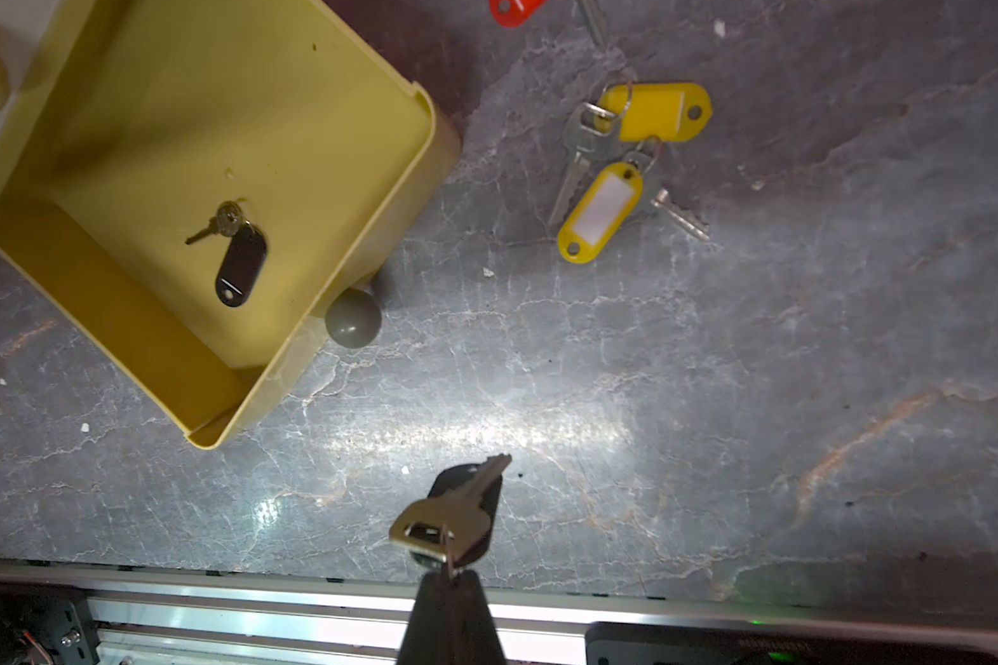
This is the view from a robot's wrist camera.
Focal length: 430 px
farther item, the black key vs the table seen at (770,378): table
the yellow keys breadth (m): 0.023
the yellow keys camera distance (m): 0.202
